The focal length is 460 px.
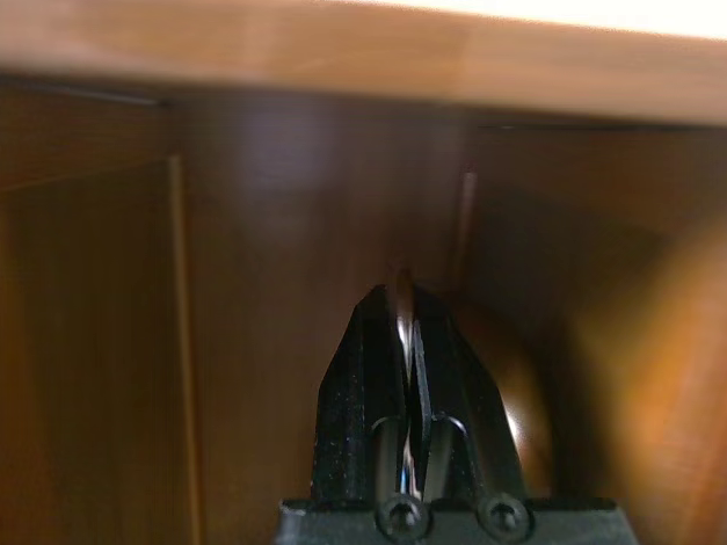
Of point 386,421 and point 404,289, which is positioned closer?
point 386,421

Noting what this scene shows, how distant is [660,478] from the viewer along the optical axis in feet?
0.261

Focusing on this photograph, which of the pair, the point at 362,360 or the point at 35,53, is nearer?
the point at 35,53

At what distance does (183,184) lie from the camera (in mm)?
129

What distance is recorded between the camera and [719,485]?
0.077 metres

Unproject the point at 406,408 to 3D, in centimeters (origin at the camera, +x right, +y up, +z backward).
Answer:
(0.7, -2.2, -7.2)

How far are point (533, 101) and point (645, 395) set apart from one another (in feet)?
0.198

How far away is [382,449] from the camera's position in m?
0.066

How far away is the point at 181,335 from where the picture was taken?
0.474ft

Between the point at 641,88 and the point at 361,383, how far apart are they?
0.056m

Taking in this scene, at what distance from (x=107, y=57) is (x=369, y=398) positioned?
5.7 cm

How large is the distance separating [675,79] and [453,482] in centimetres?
6.0

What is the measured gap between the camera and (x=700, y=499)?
77mm

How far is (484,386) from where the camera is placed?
74 mm

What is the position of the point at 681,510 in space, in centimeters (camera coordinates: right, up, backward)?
(5.5, -4.1, -7.8)

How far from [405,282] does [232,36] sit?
0.061 metres

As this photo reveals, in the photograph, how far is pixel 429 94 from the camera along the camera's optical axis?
2.29 inches

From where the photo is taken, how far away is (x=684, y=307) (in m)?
0.078

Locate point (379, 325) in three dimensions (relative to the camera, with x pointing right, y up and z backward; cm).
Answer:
(0.3, -1.0, -8.6)

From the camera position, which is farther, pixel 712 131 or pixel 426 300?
pixel 426 300
